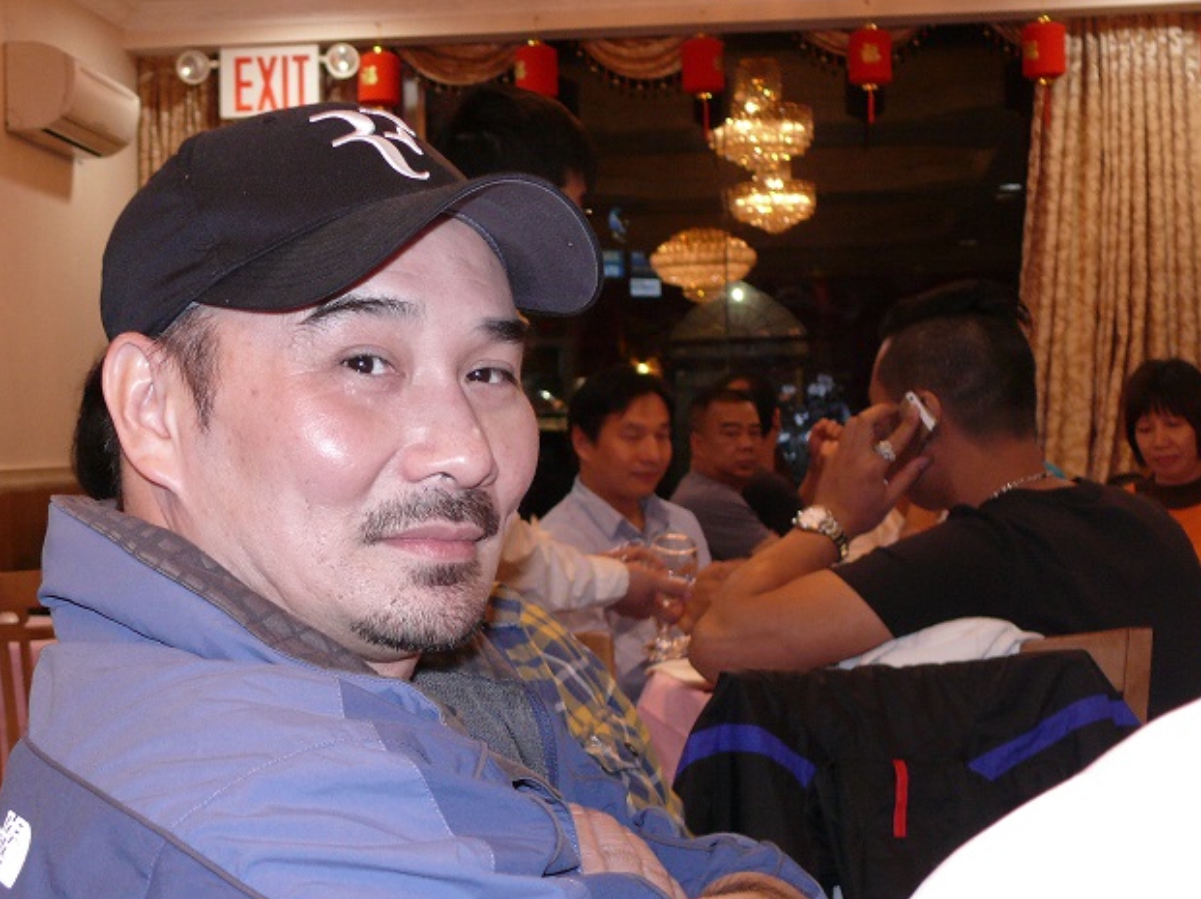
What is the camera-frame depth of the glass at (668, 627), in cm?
400.0
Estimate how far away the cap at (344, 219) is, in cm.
112.0
